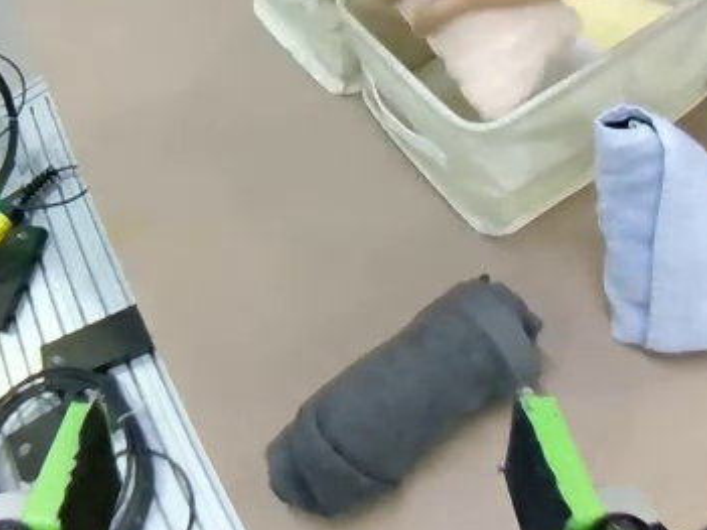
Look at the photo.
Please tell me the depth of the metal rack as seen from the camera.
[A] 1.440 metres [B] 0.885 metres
[B] 0.885 metres
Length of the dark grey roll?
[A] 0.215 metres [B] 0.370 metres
[A] 0.215 metres
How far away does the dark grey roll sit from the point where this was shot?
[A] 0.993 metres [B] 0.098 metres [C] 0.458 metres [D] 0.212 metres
[C] 0.458 metres
